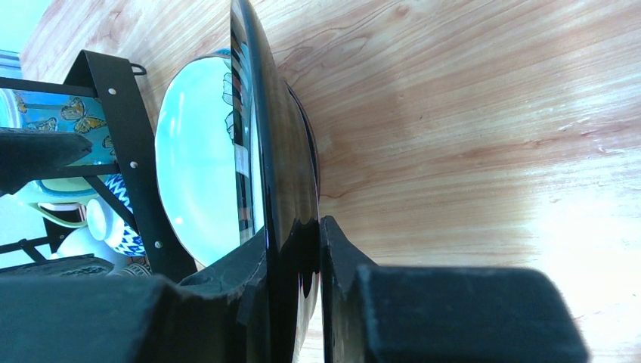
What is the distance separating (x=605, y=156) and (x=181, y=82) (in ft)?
1.062

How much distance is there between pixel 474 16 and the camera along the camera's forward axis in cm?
20.4

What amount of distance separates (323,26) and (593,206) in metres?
0.224

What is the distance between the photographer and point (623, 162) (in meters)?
0.171

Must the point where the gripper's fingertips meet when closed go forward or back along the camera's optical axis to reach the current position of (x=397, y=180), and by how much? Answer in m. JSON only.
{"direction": "forward", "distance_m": 0.094}

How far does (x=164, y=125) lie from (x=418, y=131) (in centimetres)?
24.9

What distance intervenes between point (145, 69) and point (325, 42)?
289mm

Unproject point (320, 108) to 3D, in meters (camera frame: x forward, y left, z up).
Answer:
(0.278, -0.002, 0.061)

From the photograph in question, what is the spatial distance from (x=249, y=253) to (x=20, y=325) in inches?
2.50

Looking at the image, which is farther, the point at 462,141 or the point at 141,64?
the point at 141,64

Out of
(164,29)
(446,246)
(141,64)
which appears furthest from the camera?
(141,64)

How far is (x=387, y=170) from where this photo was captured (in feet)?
0.813

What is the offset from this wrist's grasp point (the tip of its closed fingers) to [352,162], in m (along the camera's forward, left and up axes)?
(0.115, -0.035, 0.031)

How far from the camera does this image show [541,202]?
19.3cm

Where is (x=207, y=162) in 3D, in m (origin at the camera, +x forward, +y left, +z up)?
(0.304, 0.103, 0.016)

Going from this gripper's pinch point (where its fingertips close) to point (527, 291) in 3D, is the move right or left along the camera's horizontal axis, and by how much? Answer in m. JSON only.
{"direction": "right", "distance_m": 0.028}

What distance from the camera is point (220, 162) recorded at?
292mm

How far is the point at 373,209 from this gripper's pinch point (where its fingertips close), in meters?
0.120

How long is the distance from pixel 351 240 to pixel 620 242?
169 mm

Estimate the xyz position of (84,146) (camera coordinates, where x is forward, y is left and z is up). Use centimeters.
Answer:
(19.9, 14.4, 2.1)

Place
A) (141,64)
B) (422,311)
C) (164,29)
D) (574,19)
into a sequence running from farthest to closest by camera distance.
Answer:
(141,64) > (164,29) > (574,19) > (422,311)

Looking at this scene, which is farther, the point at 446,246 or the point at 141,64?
the point at 141,64

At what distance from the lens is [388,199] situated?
9.82 inches

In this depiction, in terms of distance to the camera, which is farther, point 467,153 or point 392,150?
point 392,150

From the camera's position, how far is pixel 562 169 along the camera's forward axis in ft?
0.611

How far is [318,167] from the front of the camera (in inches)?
11.12

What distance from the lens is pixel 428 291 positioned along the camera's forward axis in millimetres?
33
